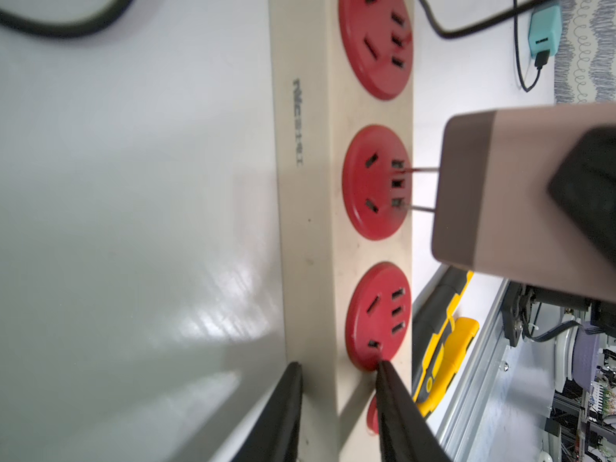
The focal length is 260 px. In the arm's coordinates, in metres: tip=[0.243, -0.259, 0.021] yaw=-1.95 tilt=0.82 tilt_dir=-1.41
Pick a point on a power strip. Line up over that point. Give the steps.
Power strip: pixel (306, 226)
Going straight down, the gripper lands at: (340, 375)
Offset right in the picture ≈ -0.014 m
Offset up in the picture ≈ 0.051 m
Picture right, in the arm's axes = (cos(yaw), sin(yaw)) = (cos(-1.95), sin(-1.95)) = (-0.370, -0.929)
Picture up, in the arm's axes = (-sin(yaw), cos(yaw)) = (0.929, -0.370)
Move = offset right * picture right + offset up * picture up = -0.014 * (-0.370, -0.929) + 0.051 * (0.929, -0.370) = (0.053, -0.006) m
New position = tip + move = (0.243, -0.259) + (0.053, -0.006) = (0.296, -0.265) m
Length of the move = sqrt(0.053^2 + (-0.006)^2) = 0.053 m
Lined up to begin with (within 0.02 m)? 0.053 >= 0.02, so no
